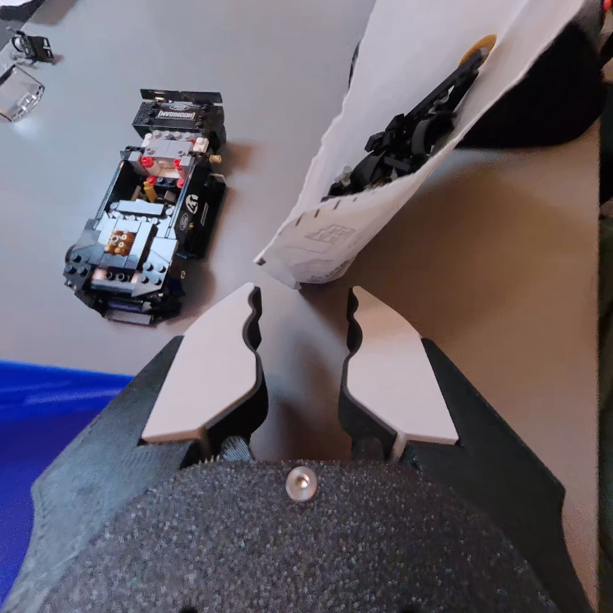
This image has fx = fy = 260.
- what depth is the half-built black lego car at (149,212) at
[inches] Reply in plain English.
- The half-built black lego car at (149,212) sits 6.5 in from the camera.
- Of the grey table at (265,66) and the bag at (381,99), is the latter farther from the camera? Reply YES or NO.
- NO.
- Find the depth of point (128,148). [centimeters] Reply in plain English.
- The distance between the lens and point (128,148) is 18.6 cm.
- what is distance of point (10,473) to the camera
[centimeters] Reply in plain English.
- Point (10,473) is at a depth of 15.0 cm.
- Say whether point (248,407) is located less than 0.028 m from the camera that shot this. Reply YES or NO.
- NO.
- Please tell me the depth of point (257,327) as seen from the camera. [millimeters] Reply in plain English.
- The estimated depth of point (257,327) from the camera is 105 mm.
